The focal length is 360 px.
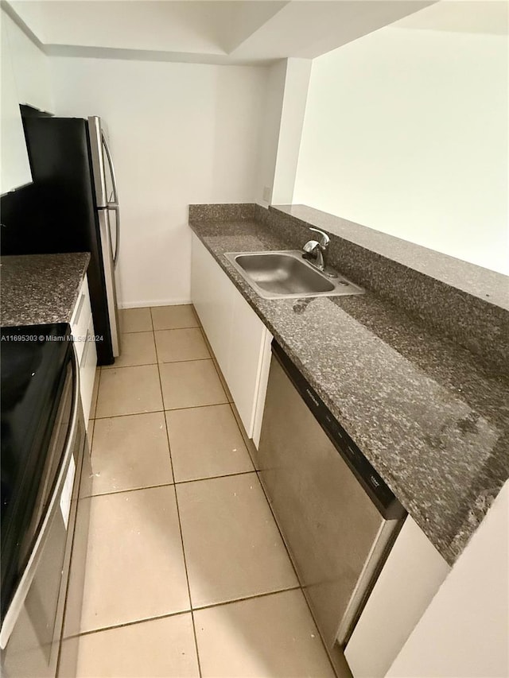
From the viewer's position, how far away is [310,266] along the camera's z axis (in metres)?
2.00

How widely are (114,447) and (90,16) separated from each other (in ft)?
7.99

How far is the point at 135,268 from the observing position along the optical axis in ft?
9.95

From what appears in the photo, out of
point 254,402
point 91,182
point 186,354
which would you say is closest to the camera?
point 254,402

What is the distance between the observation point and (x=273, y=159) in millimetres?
2641

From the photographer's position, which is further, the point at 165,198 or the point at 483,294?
the point at 165,198

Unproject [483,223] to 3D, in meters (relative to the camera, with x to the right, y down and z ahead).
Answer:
(2.15, -1.08, 3.37)

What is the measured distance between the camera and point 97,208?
6.69 ft

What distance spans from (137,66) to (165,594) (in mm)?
2987

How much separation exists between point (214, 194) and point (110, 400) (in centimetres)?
182

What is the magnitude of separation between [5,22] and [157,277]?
74.5 inches

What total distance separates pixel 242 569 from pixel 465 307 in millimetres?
1268

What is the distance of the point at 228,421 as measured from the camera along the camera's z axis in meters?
2.07

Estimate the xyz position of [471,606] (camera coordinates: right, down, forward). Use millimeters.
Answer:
(344, 426, 572)

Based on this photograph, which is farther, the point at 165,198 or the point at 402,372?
the point at 165,198

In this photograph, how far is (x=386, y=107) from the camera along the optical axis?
9.06ft

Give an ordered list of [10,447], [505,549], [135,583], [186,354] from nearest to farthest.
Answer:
[505,549] → [10,447] → [135,583] → [186,354]

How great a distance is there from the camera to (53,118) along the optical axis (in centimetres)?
181

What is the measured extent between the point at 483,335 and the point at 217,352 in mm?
1537

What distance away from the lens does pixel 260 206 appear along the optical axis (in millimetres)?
2912

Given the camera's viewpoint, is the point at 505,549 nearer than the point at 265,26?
Yes

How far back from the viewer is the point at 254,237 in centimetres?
253

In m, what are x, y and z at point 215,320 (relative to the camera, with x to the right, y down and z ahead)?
(-0.25, -0.12, 2.34)
